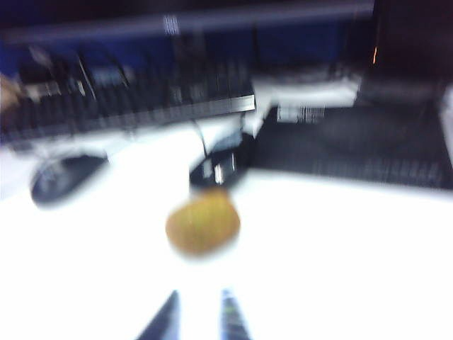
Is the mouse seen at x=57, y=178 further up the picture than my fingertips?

yes

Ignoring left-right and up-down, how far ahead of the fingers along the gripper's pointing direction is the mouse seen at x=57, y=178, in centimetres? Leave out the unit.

26.2

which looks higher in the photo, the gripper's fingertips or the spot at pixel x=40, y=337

the gripper's fingertips

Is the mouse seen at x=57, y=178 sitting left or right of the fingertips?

left

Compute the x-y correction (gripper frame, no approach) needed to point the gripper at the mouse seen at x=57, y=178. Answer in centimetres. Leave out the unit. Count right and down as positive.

(-20.6, 13.4)

